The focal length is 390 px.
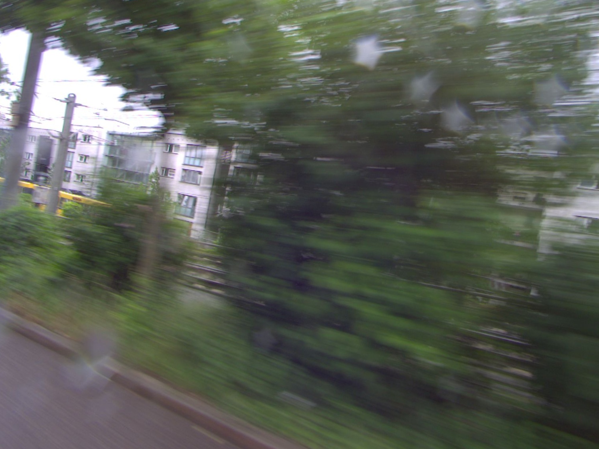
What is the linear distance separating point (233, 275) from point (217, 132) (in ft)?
4.25

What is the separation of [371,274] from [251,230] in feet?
4.60

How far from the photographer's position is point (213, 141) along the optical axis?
358 cm

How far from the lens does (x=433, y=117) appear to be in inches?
88.1

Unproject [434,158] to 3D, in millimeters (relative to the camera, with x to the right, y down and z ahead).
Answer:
(841, -394, 2398)

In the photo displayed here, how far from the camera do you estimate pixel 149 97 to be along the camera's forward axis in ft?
16.5

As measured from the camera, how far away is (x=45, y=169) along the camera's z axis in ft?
41.7

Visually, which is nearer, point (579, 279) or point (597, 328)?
point (597, 328)

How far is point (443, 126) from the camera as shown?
2248 mm

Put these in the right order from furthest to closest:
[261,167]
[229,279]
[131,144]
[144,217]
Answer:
[131,144], [144,217], [229,279], [261,167]

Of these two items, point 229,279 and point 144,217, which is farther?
point 144,217

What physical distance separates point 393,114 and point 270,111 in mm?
1257

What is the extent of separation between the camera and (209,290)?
9.28 meters

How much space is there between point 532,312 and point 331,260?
155cm

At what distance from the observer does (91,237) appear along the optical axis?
16.4ft

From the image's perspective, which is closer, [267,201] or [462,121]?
[462,121]

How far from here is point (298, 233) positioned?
10.8ft

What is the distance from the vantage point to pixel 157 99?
15.7 feet

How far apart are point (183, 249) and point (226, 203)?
2608 mm

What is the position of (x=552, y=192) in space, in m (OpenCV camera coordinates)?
(2.31, -0.28, 3.45)

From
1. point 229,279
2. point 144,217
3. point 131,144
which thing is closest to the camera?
point 229,279

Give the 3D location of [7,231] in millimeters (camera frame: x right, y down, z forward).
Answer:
(-4547, 105, 6389)

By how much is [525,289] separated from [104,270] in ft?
16.4
